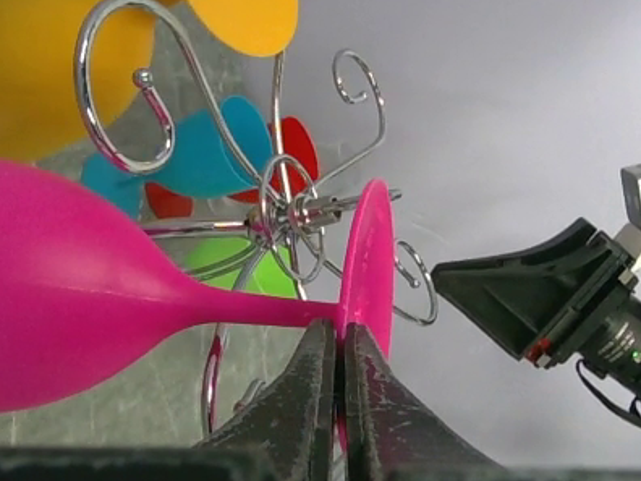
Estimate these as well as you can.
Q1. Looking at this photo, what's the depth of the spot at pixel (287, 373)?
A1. 10.7 cm

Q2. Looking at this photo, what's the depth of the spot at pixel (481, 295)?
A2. 43.5 cm

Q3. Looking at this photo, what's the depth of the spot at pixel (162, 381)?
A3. 63.7 cm

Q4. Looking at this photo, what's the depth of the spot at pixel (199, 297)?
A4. 15.0 cm

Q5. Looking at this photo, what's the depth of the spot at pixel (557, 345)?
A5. 42.4 cm

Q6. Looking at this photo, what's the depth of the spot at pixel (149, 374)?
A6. 62.3 cm

